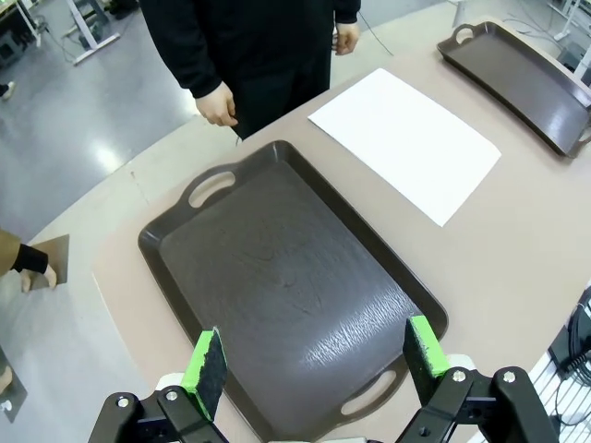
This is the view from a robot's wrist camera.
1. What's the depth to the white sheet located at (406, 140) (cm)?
It's roughly 54.7 cm from the lens.
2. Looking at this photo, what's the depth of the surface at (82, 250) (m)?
The camera is 1.537 m from the surface at (82, 250).
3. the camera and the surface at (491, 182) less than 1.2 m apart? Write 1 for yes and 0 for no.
1
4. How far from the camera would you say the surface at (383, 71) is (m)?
About 0.624 m from the camera.
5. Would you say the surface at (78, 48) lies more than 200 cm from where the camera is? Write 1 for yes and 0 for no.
1
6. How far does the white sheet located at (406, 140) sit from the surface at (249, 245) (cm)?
Somewhere around 32.2 cm.
